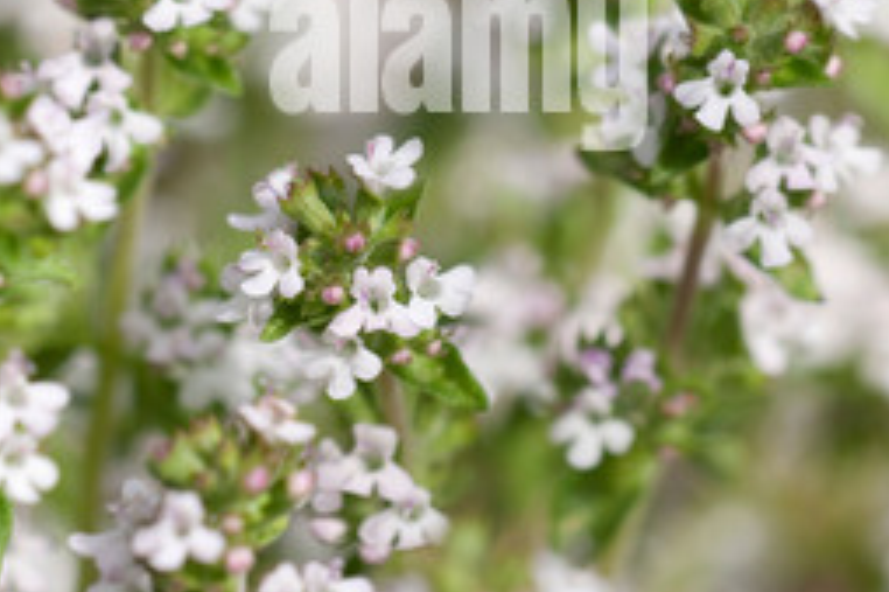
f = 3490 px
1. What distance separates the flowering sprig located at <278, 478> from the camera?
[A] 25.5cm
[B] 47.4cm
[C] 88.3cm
A
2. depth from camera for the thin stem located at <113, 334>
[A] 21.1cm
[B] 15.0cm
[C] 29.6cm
C
